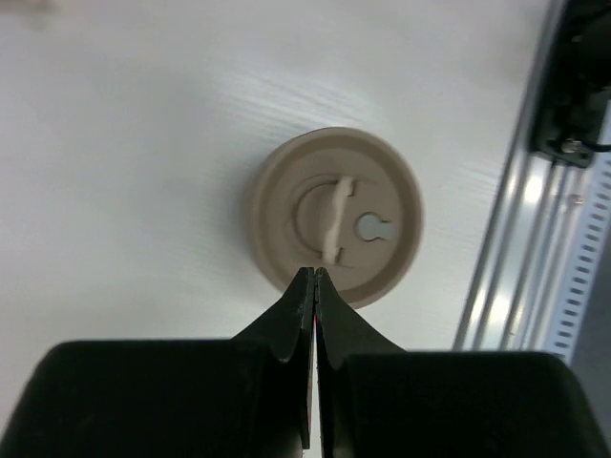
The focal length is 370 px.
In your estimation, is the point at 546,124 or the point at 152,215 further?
the point at 546,124

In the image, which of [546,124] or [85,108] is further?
[546,124]

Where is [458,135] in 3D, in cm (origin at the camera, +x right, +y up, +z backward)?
(12.4, 7.9, -31.0)

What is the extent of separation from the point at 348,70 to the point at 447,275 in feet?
0.613

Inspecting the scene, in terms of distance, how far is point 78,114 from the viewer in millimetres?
239

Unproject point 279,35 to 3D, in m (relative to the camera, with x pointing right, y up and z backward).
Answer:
(-0.022, 0.139, -0.265)

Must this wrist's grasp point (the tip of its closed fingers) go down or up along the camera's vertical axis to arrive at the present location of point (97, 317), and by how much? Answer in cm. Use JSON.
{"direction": "down", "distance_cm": 4.1}

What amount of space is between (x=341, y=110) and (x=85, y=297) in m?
0.225

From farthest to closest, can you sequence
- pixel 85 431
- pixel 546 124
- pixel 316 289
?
pixel 546 124 → pixel 316 289 → pixel 85 431

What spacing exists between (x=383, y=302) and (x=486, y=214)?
0.120 metres

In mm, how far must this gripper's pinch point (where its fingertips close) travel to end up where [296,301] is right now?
45

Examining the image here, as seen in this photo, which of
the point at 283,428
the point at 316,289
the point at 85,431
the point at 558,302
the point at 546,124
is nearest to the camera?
the point at 85,431

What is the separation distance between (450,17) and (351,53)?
3.60 inches

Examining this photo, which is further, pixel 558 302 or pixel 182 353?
pixel 558 302

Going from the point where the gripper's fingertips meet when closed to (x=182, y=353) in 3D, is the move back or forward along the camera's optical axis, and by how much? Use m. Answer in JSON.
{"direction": "back", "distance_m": 0.116}

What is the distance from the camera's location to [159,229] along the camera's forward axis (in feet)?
0.848

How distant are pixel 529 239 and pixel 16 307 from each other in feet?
1.330

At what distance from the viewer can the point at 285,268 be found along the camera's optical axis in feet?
0.727

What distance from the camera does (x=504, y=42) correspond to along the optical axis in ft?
1.023

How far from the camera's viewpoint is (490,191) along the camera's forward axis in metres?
0.323

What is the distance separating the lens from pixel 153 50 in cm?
24.6

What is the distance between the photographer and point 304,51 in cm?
27.0

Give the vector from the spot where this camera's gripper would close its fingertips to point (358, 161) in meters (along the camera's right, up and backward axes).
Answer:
(0.029, 0.061, -0.082)

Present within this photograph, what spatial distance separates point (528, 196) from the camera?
0.332m

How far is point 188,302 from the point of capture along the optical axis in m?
0.268

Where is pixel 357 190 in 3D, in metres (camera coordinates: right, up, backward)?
(0.029, 0.024, -0.228)

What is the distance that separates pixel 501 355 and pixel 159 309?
0.266m
